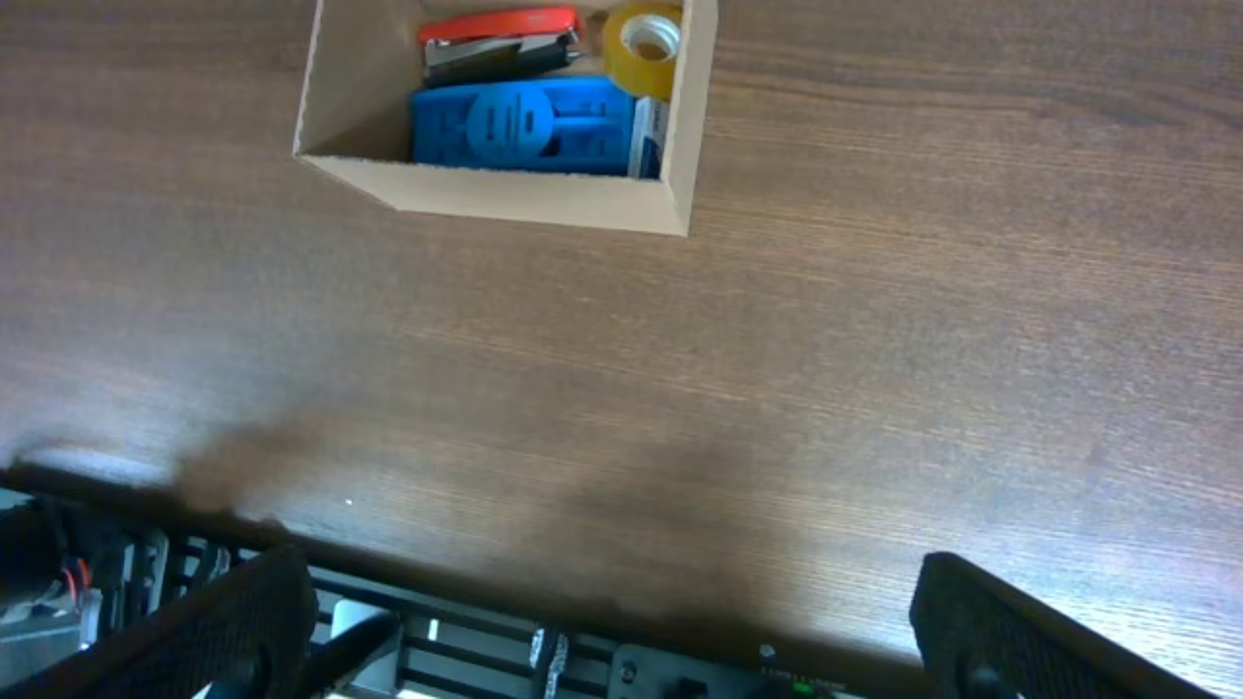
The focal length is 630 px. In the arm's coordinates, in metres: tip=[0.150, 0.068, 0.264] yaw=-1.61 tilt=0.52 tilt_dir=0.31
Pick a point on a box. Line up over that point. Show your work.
Box: pixel (364, 66)
Going straight down, the gripper lands at: (709, 434)
Gap right in the picture ≈ -0.190 m
Gap up in the picture ≈ 0.210 m
Picture right, in the arm's axes = (cos(yaw), sin(yaw)) = (cos(-1.61), sin(-1.61)) = (-0.039, -0.999)
Picture up, in the arm's axes = (-sin(yaw), cos(yaw)) = (0.999, -0.039)
Move = gap right × picture right + gap up × picture up = -0.190 × (-0.039, -0.999) + 0.210 × (0.999, -0.039) = (0.217, 0.182) m
New position = tip + move = (0.150, 0.068) + (0.217, 0.182) = (0.367, 0.250) m
Distance to move = √(0.217² + 0.182²) = 0.283 m
Lined up already (within 0.02 m)? 0.283 ≥ 0.02, so no
